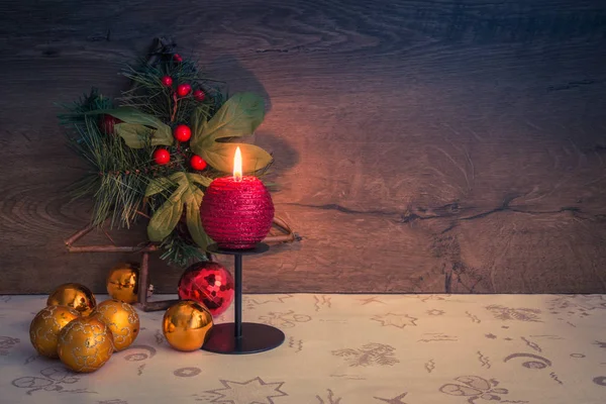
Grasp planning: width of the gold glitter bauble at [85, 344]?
5.5 cm.
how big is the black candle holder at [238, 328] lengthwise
10.9 cm.
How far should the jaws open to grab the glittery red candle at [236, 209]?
7.4 cm.
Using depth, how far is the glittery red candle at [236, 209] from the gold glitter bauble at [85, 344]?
20.1 cm.
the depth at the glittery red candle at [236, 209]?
111.3 cm.
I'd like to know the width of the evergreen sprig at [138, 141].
22.9 cm.
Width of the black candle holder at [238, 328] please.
7.5 cm.
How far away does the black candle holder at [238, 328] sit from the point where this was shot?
116.0 cm.
